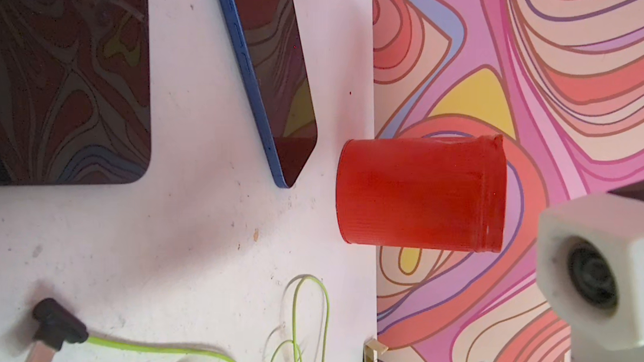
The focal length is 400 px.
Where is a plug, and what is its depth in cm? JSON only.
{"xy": [63, 329], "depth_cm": 12.7}
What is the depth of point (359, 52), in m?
0.440
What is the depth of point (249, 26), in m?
0.218
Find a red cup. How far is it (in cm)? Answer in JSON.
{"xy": [420, 191], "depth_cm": 36.1}
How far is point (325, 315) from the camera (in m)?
0.373
